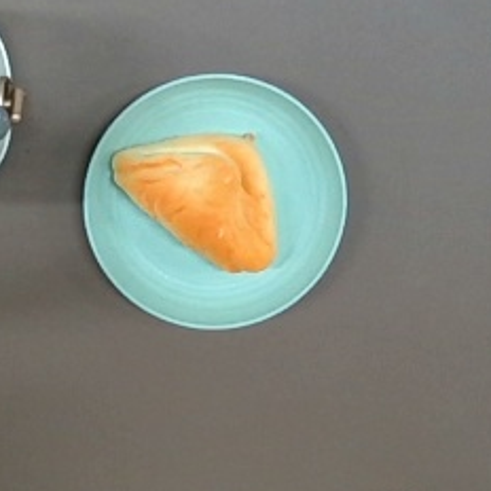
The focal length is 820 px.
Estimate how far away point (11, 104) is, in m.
0.576
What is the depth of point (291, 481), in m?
0.707
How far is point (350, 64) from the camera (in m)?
0.618
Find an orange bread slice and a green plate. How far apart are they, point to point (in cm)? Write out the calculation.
Orange bread slice: at (204, 185), depth ≈ 59.1 cm
Green plate: at (155, 274), depth ≈ 64.5 cm
Gap in the image plane ≈ 7.8 cm
Depth gap = 64.5 - 59.1 = 5.4 cm
Distance = sqrt(gap in the image plane^2 + depth gap^2) = sqrt(7.8^2 + 5.4^2) = 9.5 cm
